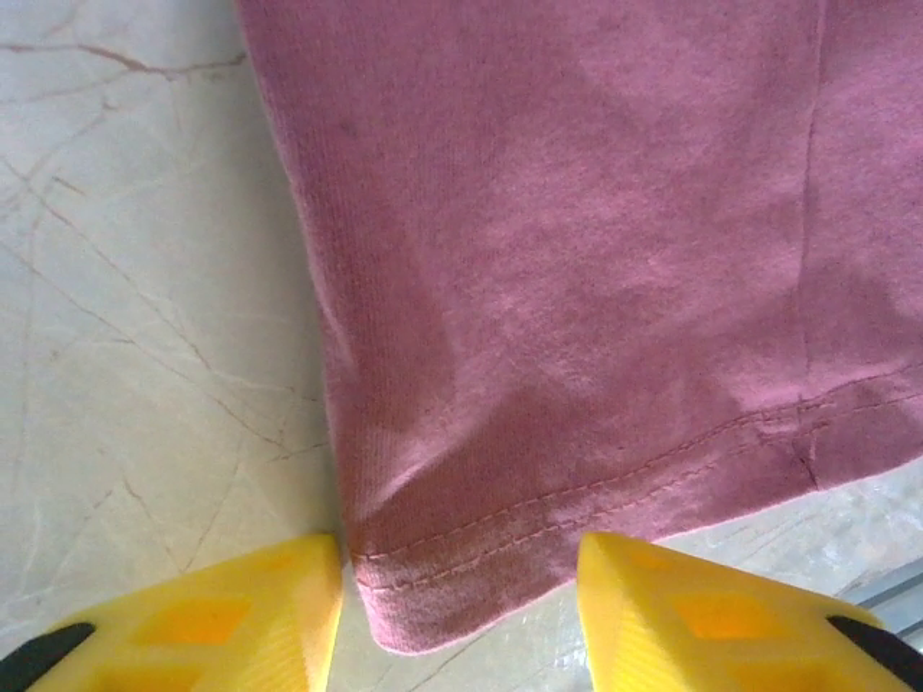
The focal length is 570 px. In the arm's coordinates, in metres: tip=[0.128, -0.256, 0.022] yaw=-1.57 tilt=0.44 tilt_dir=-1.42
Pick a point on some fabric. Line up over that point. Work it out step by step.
Fabric: pixel (613, 231)
Going straight down, the gripper lands at: (448, 548)
Error right in the picture: about 0.029 m
Error up in the picture: about 0.051 m
Picture right, in the arm's axes = (cos(yaw), sin(yaw)) = (cos(-1.57), sin(-1.57)) = (0.001, -1.000)
Picture up, in the arm's axes = (-sin(yaw), cos(yaw)) = (1.000, 0.001)
Move = error right * picture right + error up * picture up = 0.029 * (0.001, -1.000) + 0.051 * (1.000, 0.001) = (0.051, -0.029) m
New position = tip + move = (0.128, -0.256) + (0.051, -0.029) = (0.179, -0.285) m
Distance to move = sqrt(0.051^2 + (-0.029)^2) = 0.059 m
Lined up already (within 0.02 m)? 0.059 >= 0.02, so no
